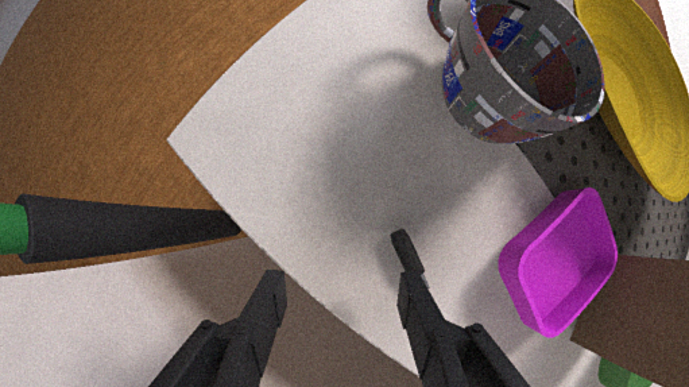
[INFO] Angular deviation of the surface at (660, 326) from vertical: 0°
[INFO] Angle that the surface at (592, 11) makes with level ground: 41°
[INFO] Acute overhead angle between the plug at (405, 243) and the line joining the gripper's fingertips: 64°
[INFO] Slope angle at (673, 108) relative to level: 43°
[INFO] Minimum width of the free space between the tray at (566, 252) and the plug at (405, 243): 56 mm
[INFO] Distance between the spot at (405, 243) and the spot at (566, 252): 144 mm
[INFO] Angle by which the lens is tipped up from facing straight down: 4°
